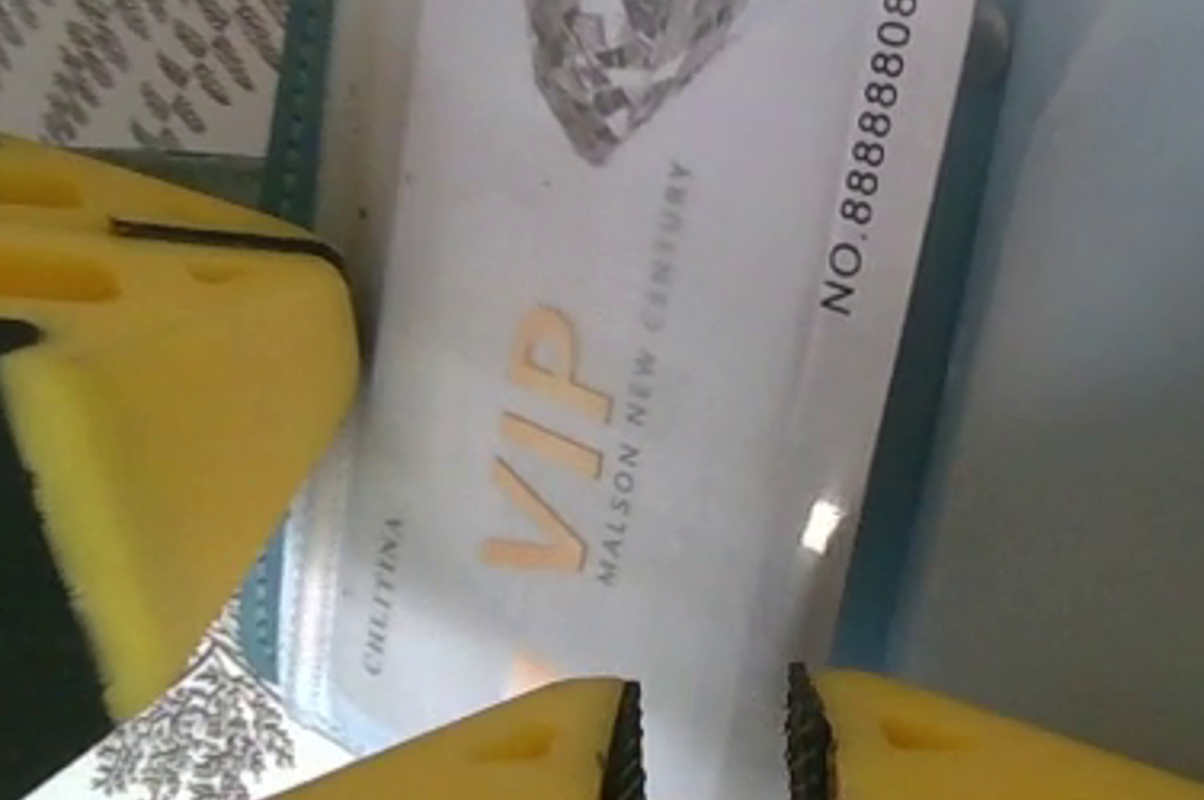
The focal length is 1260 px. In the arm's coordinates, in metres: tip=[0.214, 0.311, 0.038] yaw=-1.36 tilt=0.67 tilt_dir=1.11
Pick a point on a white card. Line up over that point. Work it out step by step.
White card: pixel (661, 321)
Going straight down, the gripper lands at: (791, 679)
Gap right in the picture: about -0.011 m
Gap up in the picture: about 0.029 m
Picture right, in the arm's axes = (cos(yaw), sin(yaw)) = (cos(-1.36), sin(-1.36)) = (0.209, -0.978)
Picture up, in the arm's axes = (-sin(yaw), cos(yaw)) = (0.978, 0.209)
Move = gap right * picture right + gap up * picture up = -0.011 * (0.209, -0.978) + 0.029 * (0.978, 0.209) = (0.026, 0.017) m
Target = tip + move = (0.214, 0.311) + (0.026, 0.017) = (0.240, 0.328) m
Distance to move = sqrt(0.026^2 + 0.017^2) = 0.031 m
Lined up before moving (within 0.02 m)? 0.031 >= 0.02, so no
